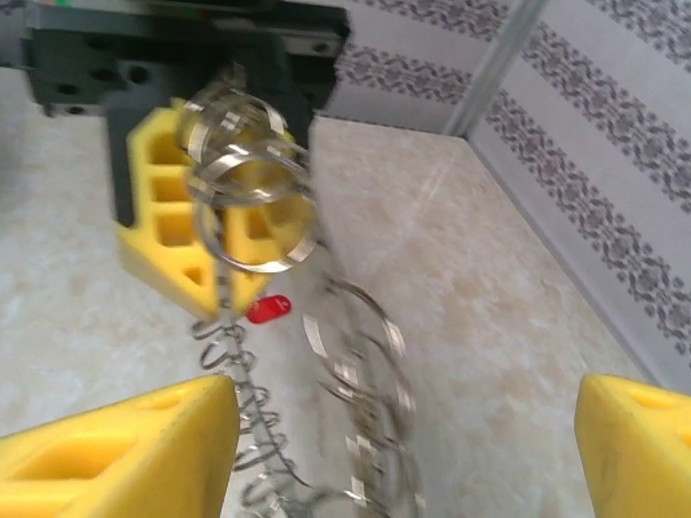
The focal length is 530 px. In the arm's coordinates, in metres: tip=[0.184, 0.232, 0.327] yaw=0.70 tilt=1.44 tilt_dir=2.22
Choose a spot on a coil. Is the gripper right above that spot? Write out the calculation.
Coil: pixel (228, 131)
Where the gripper would land: below the image
Error right in the image ≈ -0.053 m
Error up in the image ≈ 0.079 m
Image right, in the arm's axes = (cos(yaw), sin(yaw)) = (cos(0.70), sin(0.70)) = (0.765, 0.644)
Image up, in the arm's axes = (-sin(yaw), cos(yaw)) = (-0.644, 0.765)
Move = error right × image right + error up × image up = -0.053 × (0.765, 0.644) + 0.079 × (-0.644, 0.765) = (-0.091, 0.026) m
Target = tip + move = (0.184, 0.232) + (-0.091, 0.026) = (0.093, 0.258) m
Length of the move = √((-0.091)² + 0.026²) = 0.095 m
Lined up (within 0.02 m)? 0.095 ≥ 0.02, so no
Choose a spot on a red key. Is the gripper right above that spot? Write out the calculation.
Red key: pixel (270, 307)
Where the gripper would land: below the image
Error right in the image ≈ -0.006 m
Error up in the image ≈ 0.299 m
Image right, in the arm's axes = (cos(yaw), sin(yaw)) = (cos(0.70), sin(0.70)) = (0.765, 0.644)
Image up, in the arm's axes = (-sin(yaw), cos(yaw)) = (-0.644, 0.765)
Move = error right × image right + error up × image up = -0.006 × (0.765, 0.644) + 0.299 × (-0.644, 0.765) = (-0.197, 0.225) m
Target = tip + move = (0.184, 0.232) + (-0.197, 0.225) = (-0.013, 0.457) m
Length of the move = √((-0.197)² + 0.225²) = 0.299 m
Lined up (within 0.02 m)? 0.299 ≥ 0.02, so no
